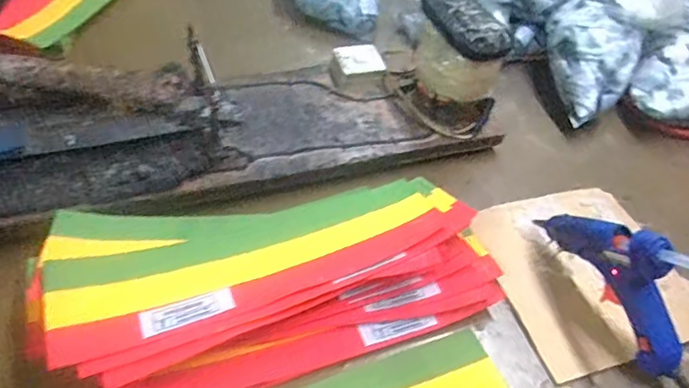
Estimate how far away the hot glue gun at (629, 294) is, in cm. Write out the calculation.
Edge pixels: (554, 215), (671, 372)
Physical size ≈ 14.3 cm
Size in pixels = √((671 − 554)² + (372 − 215)²) = 196 px
Focal length ≈ 520 px
Distance from the camera = focal length × physical size / size in pixels = 520 × 14.3 / 196 = 37.9 cm
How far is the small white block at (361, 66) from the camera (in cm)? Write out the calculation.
Edge pixels: (329, 67), (386, 67)
Physical size ≈ 6.0 cm
Size in pixels = 386 − 329 = 57 px
Distance from the camera = focal length × physical size / size in pixels = 520 × 6.0 / 57 = 54.7 cm
